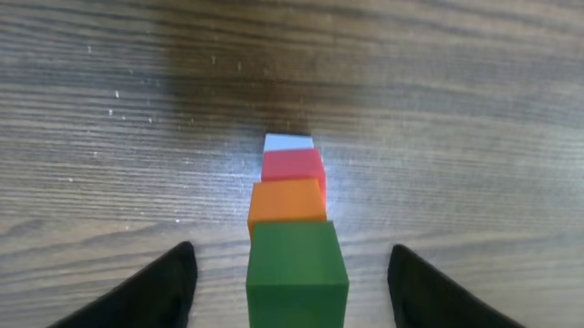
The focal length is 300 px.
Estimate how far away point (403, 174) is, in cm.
17.8
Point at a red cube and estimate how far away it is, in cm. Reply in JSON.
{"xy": [292, 164], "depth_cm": 12.9}
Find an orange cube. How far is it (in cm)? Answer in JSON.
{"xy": [287, 200], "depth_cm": 10.5}
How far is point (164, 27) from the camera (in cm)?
14.2
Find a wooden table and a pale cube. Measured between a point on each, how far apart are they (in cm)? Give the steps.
Wooden table: pixel (110, 108), depth ≈ 15.7 cm
Pale cube: pixel (287, 142), depth ≈ 16.2 cm
Offset in the image plane ≈ 9.5 cm
Depth offset = 16.2 - 15.7 = 0.5 cm
Distance = √(offset in the image plane² + depth offset²) = √(9.5² + 0.5²) = 9.5 cm
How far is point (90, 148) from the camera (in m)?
0.165
